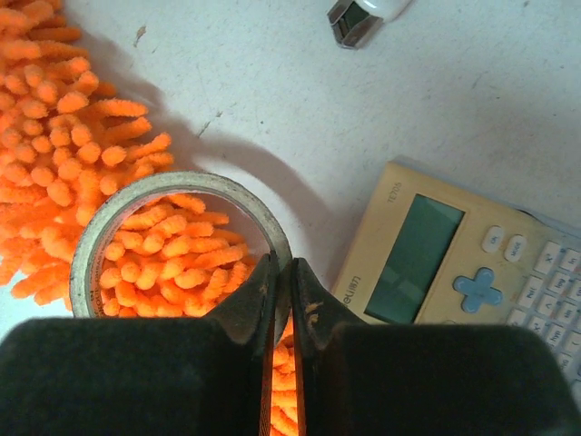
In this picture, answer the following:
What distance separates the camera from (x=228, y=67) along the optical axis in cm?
17.4

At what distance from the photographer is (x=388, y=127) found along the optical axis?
0.169 meters

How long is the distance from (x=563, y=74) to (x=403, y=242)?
102 millimetres

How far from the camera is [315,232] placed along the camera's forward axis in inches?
7.05

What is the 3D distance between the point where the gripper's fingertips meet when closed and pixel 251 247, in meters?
0.038

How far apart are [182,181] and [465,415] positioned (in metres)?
0.137

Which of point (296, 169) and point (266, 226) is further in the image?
point (296, 169)

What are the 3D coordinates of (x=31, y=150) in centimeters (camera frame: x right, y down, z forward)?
(-10.4, -2.9, 14.3)

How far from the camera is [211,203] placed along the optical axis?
0.596 feet

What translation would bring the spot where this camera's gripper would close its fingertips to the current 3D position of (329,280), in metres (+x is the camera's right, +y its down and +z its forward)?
(0.022, 0.012, 0.031)

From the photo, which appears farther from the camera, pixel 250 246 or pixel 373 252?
pixel 250 246

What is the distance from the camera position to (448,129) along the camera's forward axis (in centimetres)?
16.6

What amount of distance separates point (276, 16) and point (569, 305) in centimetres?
18.4

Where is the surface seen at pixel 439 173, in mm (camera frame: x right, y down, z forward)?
(71, -23, 168)

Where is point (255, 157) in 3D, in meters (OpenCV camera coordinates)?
(-0.017, -0.032, 0.177)

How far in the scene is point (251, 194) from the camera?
15.1cm

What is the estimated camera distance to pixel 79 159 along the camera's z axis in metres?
0.149

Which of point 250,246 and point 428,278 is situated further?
point 250,246

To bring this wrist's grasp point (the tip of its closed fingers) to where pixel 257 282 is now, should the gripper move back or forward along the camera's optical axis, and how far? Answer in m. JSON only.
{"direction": "back", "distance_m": 0.036}

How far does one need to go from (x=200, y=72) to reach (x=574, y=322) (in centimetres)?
20.5

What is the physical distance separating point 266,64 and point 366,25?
4.8 centimetres

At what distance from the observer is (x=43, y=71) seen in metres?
0.149

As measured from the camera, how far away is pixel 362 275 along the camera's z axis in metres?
0.164

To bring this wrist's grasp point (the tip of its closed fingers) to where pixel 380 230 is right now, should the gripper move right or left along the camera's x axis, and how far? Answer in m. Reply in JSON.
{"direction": "right", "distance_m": 0.042}

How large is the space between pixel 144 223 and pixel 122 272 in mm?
22
